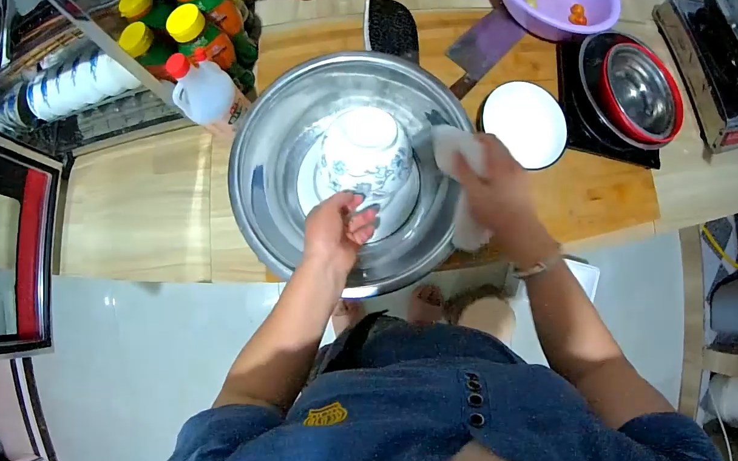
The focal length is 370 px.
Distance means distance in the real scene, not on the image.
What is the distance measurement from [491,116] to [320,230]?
0.294 meters

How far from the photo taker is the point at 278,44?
62.3 centimetres

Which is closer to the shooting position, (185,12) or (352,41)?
(185,12)

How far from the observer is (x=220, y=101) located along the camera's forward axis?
1.611 ft

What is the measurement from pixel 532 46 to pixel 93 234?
2.965 feet

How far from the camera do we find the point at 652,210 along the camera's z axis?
54.3cm

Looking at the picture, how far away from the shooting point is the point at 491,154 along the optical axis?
345mm

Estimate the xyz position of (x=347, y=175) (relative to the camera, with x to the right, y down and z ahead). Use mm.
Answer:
(-28, -72, 484)

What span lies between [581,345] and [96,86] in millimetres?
775

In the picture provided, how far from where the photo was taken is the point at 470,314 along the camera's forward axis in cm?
111.1

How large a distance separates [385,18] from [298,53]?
17.3 cm

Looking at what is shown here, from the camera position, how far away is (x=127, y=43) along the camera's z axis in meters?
0.401

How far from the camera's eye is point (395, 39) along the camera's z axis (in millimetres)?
583

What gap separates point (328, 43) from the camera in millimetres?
601

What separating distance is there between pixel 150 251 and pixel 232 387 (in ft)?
1.192

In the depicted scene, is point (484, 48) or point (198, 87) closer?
point (198, 87)

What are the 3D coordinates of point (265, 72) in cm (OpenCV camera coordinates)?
(-18.9, -27.8, 60.8)

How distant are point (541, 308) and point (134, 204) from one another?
2.124 ft

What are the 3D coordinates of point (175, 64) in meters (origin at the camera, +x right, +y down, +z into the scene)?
(-0.254, -0.205, 0.399)

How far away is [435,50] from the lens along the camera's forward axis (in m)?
0.572
